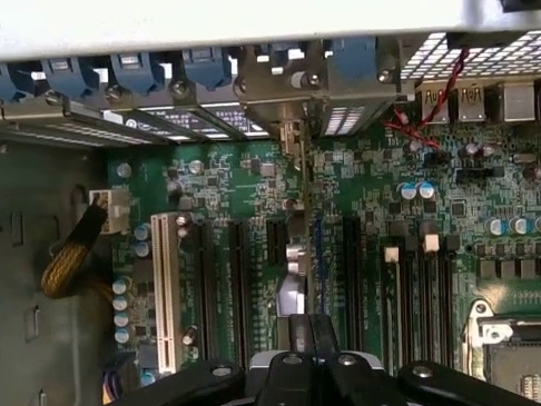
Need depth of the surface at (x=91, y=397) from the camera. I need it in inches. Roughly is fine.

9 inches.

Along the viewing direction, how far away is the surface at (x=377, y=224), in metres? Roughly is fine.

0.24 metres.

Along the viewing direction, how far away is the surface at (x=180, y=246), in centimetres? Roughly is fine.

25 centimetres.

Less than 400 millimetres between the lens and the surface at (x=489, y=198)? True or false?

True.

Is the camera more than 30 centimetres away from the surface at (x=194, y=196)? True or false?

False.

